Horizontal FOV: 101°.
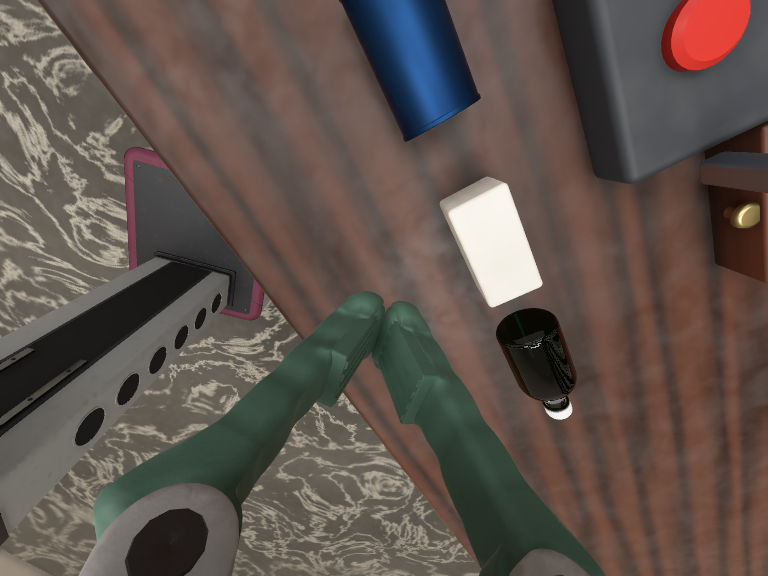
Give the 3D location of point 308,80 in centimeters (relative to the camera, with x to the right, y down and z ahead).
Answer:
(-6.1, -16.7, 25.4)

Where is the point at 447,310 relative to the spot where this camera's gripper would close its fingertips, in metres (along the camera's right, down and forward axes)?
(0.072, 0.009, 0.209)

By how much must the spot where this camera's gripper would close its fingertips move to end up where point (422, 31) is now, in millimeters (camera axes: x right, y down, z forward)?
(26, -171, 57)

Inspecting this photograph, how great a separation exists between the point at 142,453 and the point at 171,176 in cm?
154.2

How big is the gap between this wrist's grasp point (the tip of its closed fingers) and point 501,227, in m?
0.17

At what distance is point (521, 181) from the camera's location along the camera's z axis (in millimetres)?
286

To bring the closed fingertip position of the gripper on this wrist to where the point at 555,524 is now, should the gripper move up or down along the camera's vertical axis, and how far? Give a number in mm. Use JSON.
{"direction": "down", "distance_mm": 35}

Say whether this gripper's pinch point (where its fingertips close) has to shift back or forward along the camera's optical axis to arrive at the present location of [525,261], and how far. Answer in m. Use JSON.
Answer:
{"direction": "forward", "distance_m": 0.131}

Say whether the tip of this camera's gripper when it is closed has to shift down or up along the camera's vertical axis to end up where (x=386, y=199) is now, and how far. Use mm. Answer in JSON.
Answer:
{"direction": "up", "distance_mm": 98}

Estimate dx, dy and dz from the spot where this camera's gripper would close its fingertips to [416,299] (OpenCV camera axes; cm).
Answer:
(3.7, -0.3, 20.4)

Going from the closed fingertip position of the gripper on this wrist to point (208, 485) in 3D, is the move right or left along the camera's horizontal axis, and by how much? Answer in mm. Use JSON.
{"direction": "left", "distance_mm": 27}

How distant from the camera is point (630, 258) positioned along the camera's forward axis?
0.32m

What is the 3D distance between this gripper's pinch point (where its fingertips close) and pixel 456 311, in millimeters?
225

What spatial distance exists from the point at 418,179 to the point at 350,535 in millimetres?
2287

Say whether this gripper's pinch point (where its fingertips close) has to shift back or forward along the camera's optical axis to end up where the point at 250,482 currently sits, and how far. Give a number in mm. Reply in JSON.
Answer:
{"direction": "back", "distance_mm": 69}

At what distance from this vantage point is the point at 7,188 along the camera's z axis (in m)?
1.05

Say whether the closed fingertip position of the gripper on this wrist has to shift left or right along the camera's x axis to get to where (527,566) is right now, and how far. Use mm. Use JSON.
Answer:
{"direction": "right", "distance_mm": 28}

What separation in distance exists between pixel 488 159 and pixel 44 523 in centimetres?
303.7

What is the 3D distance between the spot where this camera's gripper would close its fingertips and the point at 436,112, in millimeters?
157

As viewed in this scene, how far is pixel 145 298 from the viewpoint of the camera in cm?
70.8
